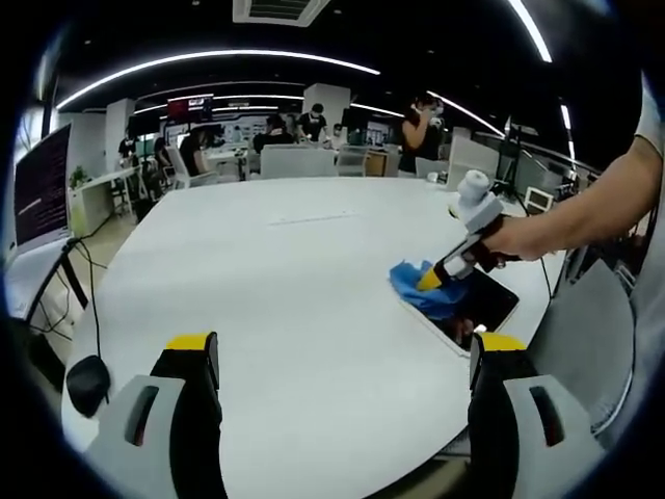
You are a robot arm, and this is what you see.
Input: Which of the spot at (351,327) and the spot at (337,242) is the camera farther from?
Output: The spot at (337,242).
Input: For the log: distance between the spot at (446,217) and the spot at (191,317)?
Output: 86.5 cm.
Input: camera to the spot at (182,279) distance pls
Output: 34.3 cm.
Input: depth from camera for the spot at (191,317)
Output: 26.6 cm.
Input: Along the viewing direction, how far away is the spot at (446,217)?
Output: 80.0 cm.
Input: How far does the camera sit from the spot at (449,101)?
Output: 373.2 cm.
